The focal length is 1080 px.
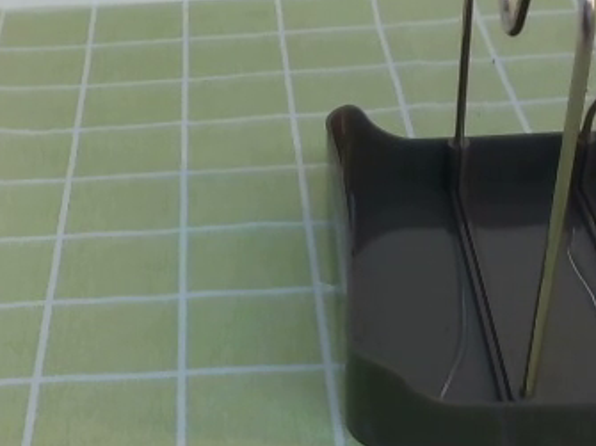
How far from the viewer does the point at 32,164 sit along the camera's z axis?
435 mm

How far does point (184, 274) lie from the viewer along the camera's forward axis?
380 millimetres

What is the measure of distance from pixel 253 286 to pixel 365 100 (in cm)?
13.8

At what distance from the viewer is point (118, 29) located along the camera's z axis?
0.53 meters

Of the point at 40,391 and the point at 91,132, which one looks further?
the point at 91,132

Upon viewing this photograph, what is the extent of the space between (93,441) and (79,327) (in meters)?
0.05

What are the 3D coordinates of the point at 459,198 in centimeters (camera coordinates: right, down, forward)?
(6.1, -0.9, 42.0)

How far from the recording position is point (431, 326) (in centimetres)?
36.4

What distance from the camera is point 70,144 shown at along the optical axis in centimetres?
44.9

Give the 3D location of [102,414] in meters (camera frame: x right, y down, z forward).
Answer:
(-0.059, 0.059, 0.323)

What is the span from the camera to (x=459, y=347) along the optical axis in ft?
1.17

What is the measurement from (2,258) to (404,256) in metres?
0.15

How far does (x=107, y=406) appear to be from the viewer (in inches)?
12.85

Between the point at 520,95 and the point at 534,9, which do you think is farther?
the point at 534,9

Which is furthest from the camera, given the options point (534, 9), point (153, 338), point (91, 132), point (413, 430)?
point (534, 9)

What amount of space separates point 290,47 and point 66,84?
108 millimetres

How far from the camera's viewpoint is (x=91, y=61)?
0.51 meters

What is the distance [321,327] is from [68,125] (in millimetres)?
166

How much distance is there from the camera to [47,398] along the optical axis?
0.33 m

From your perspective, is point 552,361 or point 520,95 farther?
point 520,95

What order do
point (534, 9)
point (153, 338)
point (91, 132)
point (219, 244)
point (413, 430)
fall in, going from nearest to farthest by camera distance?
point (413, 430), point (153, 338), point (219, 244), point (91, 132), point (534, 9)

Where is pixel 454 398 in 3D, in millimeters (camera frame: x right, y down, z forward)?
(48, 55, 338)
